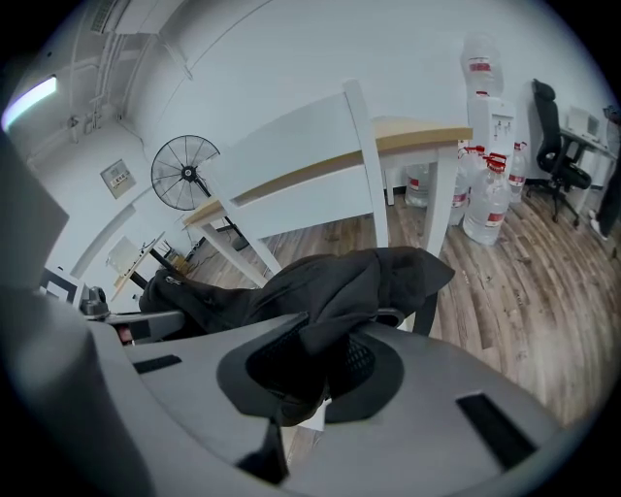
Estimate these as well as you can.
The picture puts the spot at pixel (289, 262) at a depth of 1279 mm.
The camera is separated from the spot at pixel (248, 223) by 366 mm.
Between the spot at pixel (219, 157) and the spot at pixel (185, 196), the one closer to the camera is the spot at pixel (219, 157).
